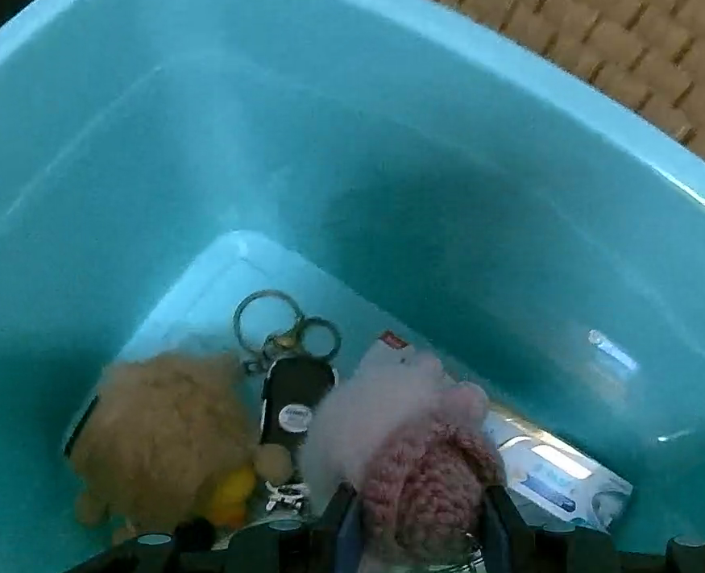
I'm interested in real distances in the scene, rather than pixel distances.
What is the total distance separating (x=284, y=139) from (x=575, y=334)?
0.387ft

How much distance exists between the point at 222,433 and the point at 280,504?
4.1 centimetres

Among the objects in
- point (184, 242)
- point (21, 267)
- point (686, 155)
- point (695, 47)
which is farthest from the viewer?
point (184, 242)

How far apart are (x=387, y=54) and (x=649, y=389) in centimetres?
13.0

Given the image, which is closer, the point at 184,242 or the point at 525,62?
the point at 525,62

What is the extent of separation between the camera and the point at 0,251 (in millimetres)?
166

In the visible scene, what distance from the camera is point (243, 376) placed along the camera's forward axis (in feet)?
0.828

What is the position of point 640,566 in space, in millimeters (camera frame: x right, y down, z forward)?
(45, 43, 78)

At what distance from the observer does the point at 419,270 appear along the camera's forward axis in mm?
218

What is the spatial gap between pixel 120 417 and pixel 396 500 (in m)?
0.115

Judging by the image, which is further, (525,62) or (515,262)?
(515,262)

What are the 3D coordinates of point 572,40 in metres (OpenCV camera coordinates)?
(0.067, -0.080, 0.171)

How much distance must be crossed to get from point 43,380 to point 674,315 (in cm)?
22.3

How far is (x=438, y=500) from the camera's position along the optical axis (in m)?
0.129

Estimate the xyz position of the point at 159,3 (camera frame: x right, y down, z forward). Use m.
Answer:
(-0.059, -0.086, 0.161)

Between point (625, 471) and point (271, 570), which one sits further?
point (625, 471)

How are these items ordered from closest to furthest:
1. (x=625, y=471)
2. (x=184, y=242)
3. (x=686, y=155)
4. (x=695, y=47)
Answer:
(x=686, y=155), (x=695, y=47), (x=625, y=471), (x=184, y=242)

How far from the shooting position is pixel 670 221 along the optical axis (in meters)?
0.127

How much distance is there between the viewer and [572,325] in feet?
0.591

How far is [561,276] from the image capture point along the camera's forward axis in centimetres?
16.7

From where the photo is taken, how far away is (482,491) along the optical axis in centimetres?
13.1

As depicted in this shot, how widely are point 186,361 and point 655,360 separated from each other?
0.527 feet

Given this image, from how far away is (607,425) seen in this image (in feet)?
0.675
